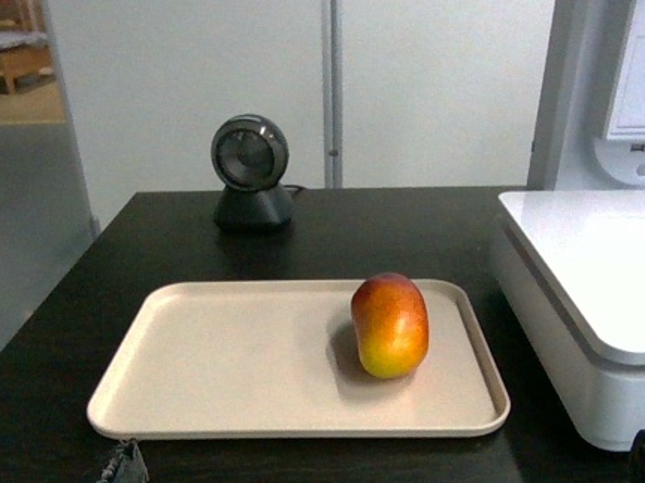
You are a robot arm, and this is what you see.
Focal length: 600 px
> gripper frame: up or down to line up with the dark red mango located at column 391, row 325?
down
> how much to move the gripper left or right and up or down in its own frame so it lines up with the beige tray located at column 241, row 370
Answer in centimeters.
left 7.8 cm and down 20.9 cm
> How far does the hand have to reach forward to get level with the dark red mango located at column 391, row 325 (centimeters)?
30.6 cm
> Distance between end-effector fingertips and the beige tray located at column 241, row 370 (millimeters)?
390 mm
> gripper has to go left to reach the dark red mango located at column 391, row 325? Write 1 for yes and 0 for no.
0
